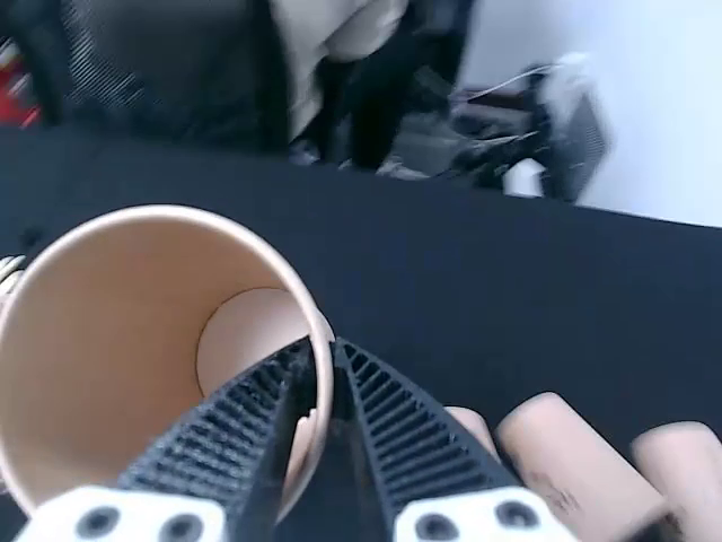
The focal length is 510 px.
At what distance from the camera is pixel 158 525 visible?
7.3cm

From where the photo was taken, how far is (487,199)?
511mm

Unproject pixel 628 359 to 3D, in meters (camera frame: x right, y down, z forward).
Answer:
(0.219, 0.077, 0.412)

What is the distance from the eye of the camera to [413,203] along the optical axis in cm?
50.1

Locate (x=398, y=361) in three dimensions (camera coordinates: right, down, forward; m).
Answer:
(0.034, 0.077, 0.399)

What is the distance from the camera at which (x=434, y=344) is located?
0.411 meters

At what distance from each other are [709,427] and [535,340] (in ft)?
0.447

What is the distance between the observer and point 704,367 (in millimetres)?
411

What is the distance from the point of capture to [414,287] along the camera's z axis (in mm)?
442

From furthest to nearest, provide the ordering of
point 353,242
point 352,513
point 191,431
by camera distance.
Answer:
point 353,242 → point 352,513 → point 191,431

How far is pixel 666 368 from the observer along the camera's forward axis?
0.409 m

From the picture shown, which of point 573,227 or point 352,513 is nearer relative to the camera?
point 352,513

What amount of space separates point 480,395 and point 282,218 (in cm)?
23.6

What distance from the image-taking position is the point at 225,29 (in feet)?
2.025

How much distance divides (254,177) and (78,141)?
0.191 m

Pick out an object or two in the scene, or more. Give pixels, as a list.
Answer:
- tan paper cup (113, 339)

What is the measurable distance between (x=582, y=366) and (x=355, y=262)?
0.666 ft
